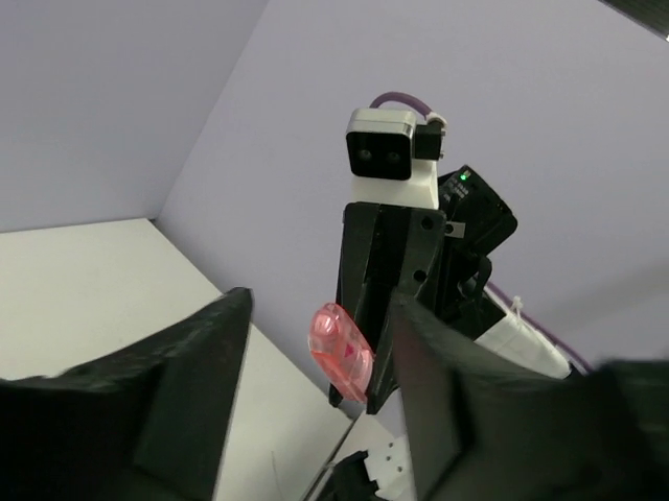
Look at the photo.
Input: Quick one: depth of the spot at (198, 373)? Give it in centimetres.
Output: Approx. 9.7cm
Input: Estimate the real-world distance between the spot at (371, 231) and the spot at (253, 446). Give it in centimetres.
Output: Approx. 57.8cm
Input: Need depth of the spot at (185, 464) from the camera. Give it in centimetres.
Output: Approx. 9.0cm
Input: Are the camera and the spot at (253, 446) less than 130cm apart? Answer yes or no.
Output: Yes
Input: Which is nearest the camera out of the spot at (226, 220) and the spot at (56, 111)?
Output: The spot at (56, 111)
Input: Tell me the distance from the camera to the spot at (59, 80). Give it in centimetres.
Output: Approx. 62.5cm
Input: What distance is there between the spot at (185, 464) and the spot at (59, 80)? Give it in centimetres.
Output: Approx. 73.4cm
